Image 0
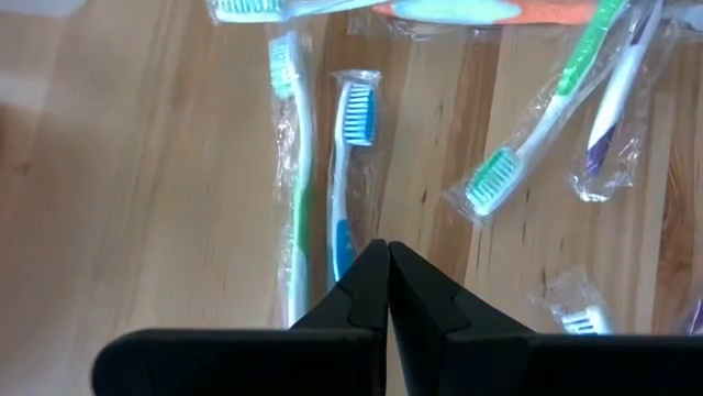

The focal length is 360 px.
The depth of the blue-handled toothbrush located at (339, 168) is 0.167 meters.
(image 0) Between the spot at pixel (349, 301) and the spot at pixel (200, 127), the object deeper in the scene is the spot at pixel (200, 127).
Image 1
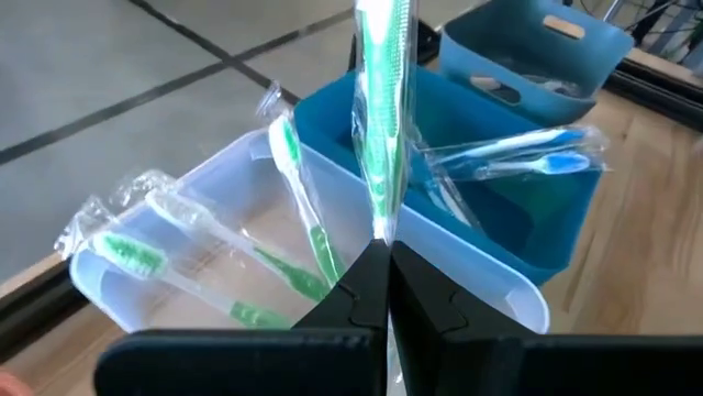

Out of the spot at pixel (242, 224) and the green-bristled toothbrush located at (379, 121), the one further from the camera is the spot at pixel (242, 224).
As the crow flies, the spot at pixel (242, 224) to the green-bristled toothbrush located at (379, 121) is 0.161 meters.
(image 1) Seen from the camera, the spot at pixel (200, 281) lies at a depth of 0.217 meters.
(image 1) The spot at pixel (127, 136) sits 1.475 meters from the camera.
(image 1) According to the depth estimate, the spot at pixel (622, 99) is 0.447 meters from the camera.
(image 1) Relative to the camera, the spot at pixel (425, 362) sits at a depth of 0.068 meters.
